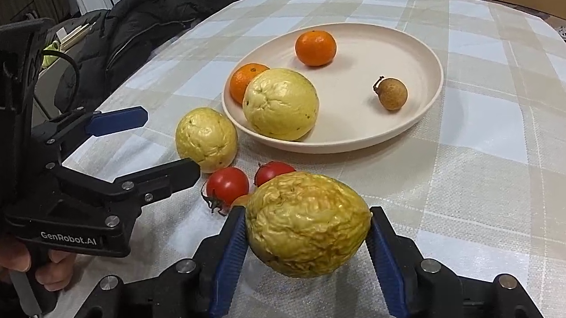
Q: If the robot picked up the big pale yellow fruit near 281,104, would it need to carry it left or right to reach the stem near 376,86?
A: Right.
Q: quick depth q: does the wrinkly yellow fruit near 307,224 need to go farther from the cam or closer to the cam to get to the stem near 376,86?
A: Farther.
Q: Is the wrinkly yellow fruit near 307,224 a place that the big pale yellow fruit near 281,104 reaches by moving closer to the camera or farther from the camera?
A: Closer.
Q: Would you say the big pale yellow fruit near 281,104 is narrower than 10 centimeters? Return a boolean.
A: True
